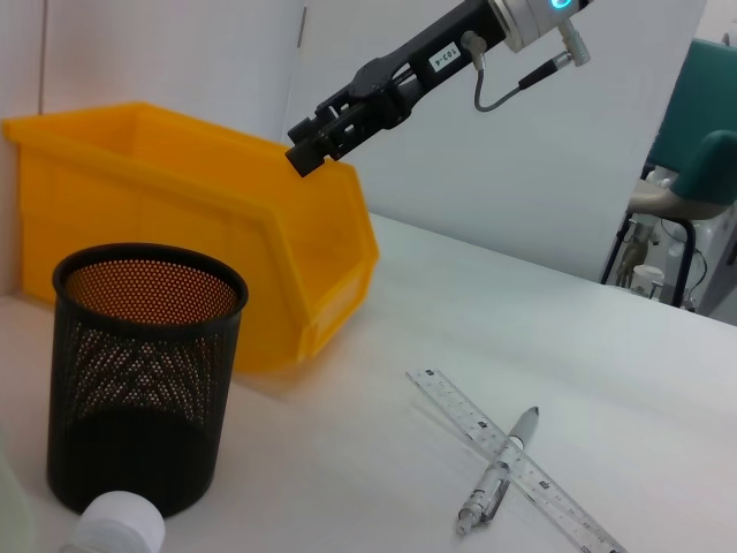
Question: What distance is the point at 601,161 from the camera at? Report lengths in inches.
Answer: I'd say 29.6 in.

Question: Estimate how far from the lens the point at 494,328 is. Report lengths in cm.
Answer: I'd estimate 60.2 cm.

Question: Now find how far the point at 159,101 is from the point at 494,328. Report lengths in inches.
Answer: Looks like 13.3 in.

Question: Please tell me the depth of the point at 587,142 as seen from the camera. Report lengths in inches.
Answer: About 29.5 in from the camera.

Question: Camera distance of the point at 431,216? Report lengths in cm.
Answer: I'd say 82.9 cm.

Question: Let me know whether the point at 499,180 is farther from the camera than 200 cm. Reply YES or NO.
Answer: NO

